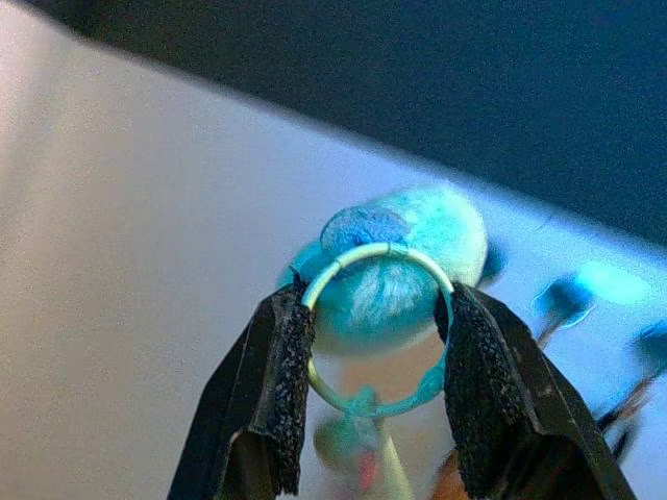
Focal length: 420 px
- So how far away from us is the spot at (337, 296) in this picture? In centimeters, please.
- 11.1 cm
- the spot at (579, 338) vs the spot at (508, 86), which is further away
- the spot at (508, 86)
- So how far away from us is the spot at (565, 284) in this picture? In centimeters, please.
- 16.3 cm
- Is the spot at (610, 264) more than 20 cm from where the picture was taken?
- no
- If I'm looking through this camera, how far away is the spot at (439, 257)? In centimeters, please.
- 11.1 cm
